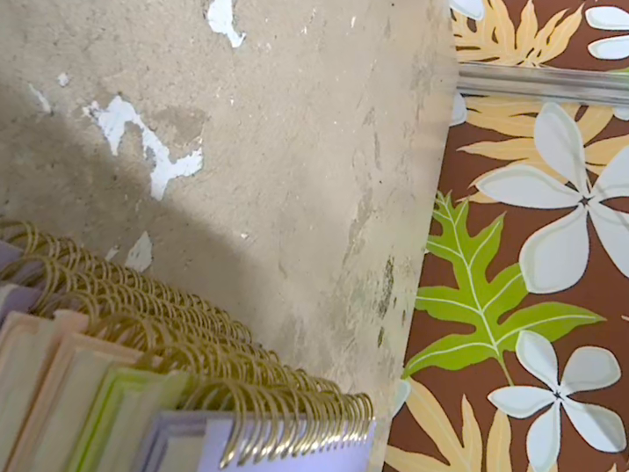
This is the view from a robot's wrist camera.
(1) Is pixel [69, 32] in excess of 0.067 meters from the lens? Return a boolean.
Solution: true
(2) Could you estimate how far pixel [386, 121] is from the camera? No need to be exact.
Solution: approximately 0.51 meters
(3) What's farther from the viewpoint: pixel [130, 212] or pixel [444, 431]?
Solution: pixel [444, 431]
(4) Range to pixel [610, 292]? No need to be exact.
Solution: approximately 0.68 meters
(5) quick q: pixel [610, 318] under 1 meter from the cam? Return a boolean.
Solution: true
(6) Depth estimate for pixel [425, 229], please. No need to be exact.
Solution: approximately 0.73 meters
